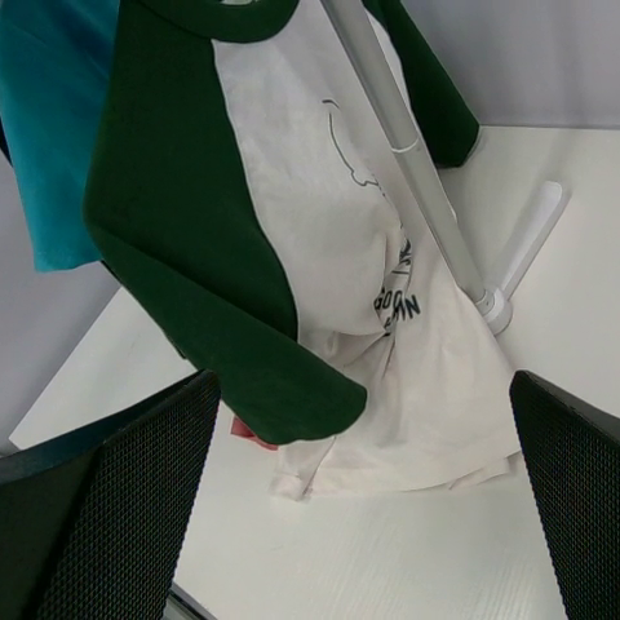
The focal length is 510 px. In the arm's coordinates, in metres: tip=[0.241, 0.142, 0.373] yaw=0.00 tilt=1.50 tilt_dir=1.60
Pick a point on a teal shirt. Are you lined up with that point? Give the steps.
Teal shirt: pixel (49, 45)
Going straight down, the gripper lands at: (534, 560)
Offset right in the picture: about -0.184 m
Offset up in the picture: about 0.231 m
Picture right, in the arm's axes = (cos(yaw), sin(yaw)) = (cos(0.00), sin(0.00)) = (1.000, 0.000)
Picture up, in the arm's axes = (-sin(yaw), cos(yaw)) = (0.000, 1.000)
Move = offset right * picture right + offset up * picture up = -0.184 * (1.000, 0.000) + 0.231 * (0.000, 1.000) = (-0.184, 0.231) m
Goal = tip + move = (0.241, 0.142) + (-0.184, 0.231) = (0.057, 0.373) m
Distance to move = sqrt((-0.184)^2 + 0.231^2) = 0.295 m
Lined up (within 0.02 m)? 0.295 >= 0.02, so no
